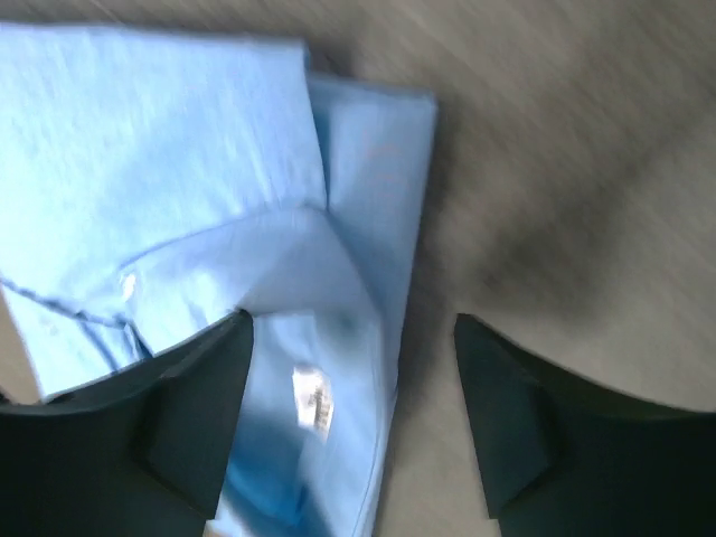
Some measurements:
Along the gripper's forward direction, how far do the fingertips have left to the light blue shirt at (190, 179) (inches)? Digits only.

2

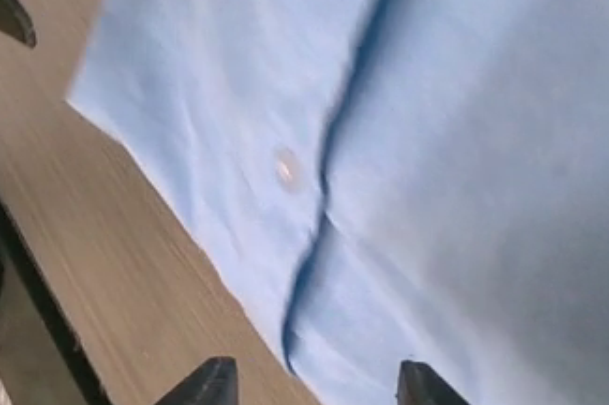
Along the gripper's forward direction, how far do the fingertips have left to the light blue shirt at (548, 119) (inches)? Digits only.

2

